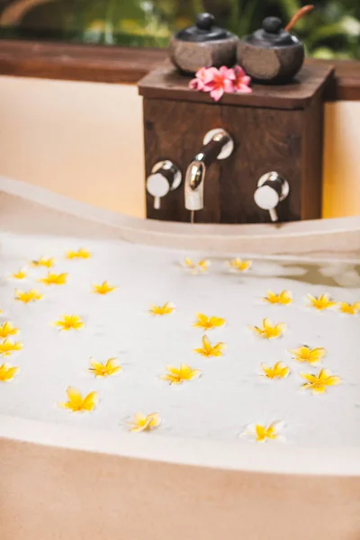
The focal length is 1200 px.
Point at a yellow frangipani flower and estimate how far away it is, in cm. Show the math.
Position in the image: (320, 381)
Edge pixels: (302, 384), (340, 379)
Size in the image = √((340 − 302)² + (384 − 379)²) = 38 px
Actual size ≈ 6.4 cm
Distance from the camera = focal length × actual size / size in the image = 1200 × 6.4 / 38 = 202.1 cm
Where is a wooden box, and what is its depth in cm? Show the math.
Position in the image: (256, 141)
Edge pixels: (144, 136), (320, 152)
Size in the image = √((320 − 144)² + (152 − 136)²) = 177 px
Actual size ≈ 34.8 cm
Distance from the camera = focal length × actual size / size in the image = 1200 × 34.8 / 177 = 235.9 cm
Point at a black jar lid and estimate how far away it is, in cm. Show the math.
Position in the image: (203, 31)
Edge pixels: (175, 34), (230, 32)
Size in the image = √((230 − 175)² + (34 − 32)²) = 55 px
Actual size ≈ 10.9 cm
Distance from the camera = focal length × actual size / size in the image = 1200 × 10.9 / 55 = 237.8 cm
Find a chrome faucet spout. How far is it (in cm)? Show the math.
Position in the image: (201, 165)
Edge pixels: (185, 207), (223, 130)
Size in the image = √((223 − 185)² + (207 − 130)²) = 86 px
Actual size ≈ 15.8 cm
Distance from the camera = focal length × actual size / size in the image = 1200 × 15.8 / 86 = 220.5 cm
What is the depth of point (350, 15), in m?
2.854
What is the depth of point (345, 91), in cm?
246.4
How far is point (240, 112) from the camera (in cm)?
232.6
